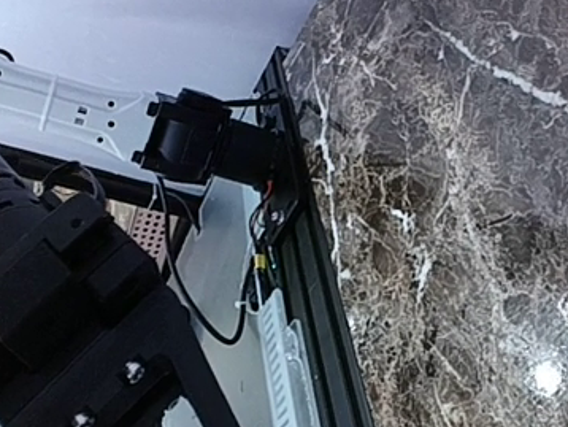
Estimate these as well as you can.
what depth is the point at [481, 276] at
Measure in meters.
0.267 m
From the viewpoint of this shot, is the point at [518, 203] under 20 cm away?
no
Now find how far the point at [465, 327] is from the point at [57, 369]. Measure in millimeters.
204 mm
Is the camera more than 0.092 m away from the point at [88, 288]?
yes
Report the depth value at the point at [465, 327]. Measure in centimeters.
26.7 cm
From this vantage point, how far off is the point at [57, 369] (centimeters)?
13.9 cm
